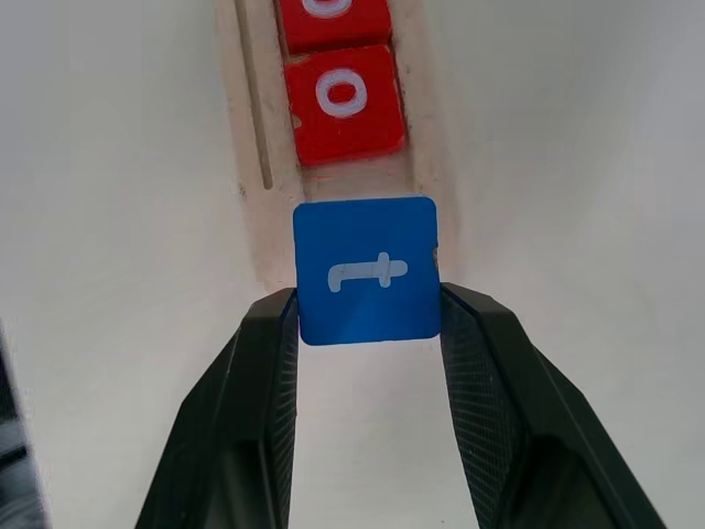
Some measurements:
What's the camera's distance to the spot at pixel 636,284? [mm] Number only. 142
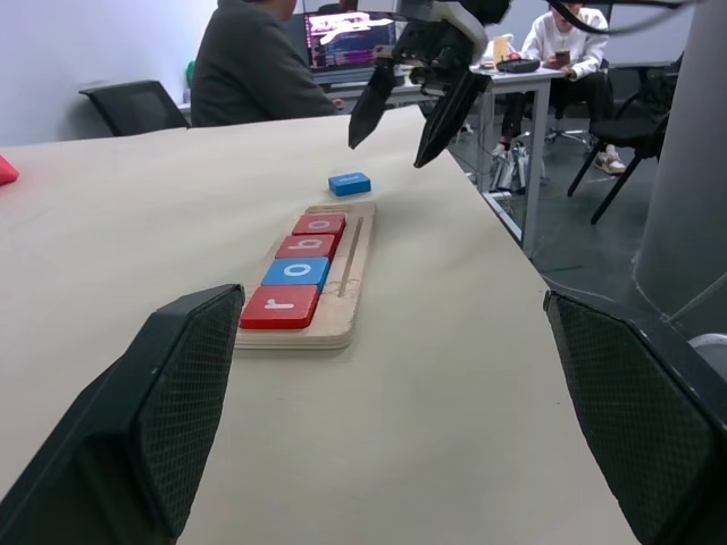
What's the camera's distance to the spot at pixel 661,521? [mm] Number only. 64
